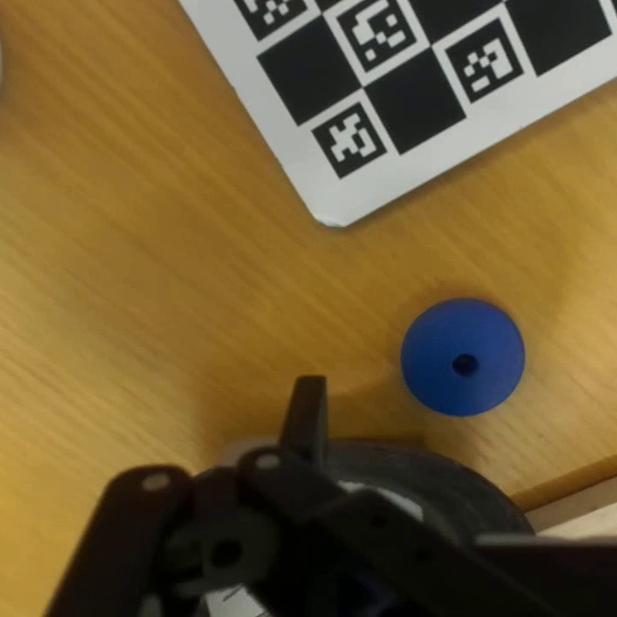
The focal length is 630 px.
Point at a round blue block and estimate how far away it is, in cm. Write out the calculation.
Pixel: (462, 358)
Edge pixels: (401, 357), (524, 357)
Size in the image = 524 - 401 = 123 px
Physical size ≈ 3.8 cm
Depth = focal length × physical size / size in the image = 630 × 3.8 / 123 = 19.5 cm
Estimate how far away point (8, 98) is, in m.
0.173
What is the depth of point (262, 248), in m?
0.188
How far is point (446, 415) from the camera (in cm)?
21.0
